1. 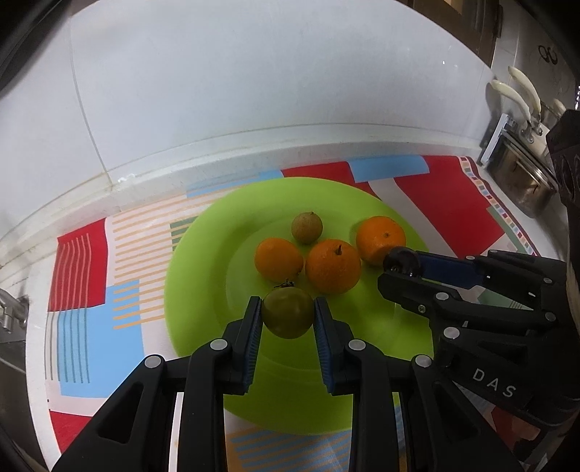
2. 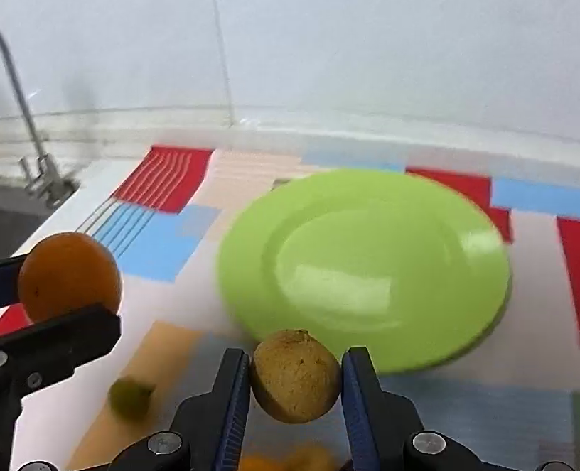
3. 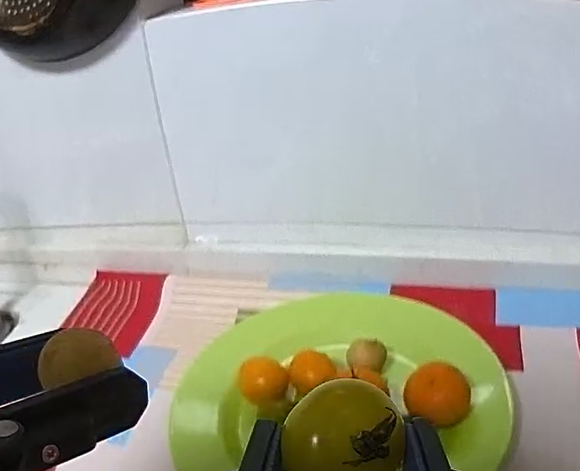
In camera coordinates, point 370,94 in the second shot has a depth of 0.403 meters.
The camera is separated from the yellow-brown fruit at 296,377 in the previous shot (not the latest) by 0.108 meters.
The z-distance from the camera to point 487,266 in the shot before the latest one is 0.300 meters.
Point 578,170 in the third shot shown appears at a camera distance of 0.346 meters.
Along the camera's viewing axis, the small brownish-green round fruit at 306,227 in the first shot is 0.176 meters out.
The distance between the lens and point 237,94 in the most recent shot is 0.395 meters.
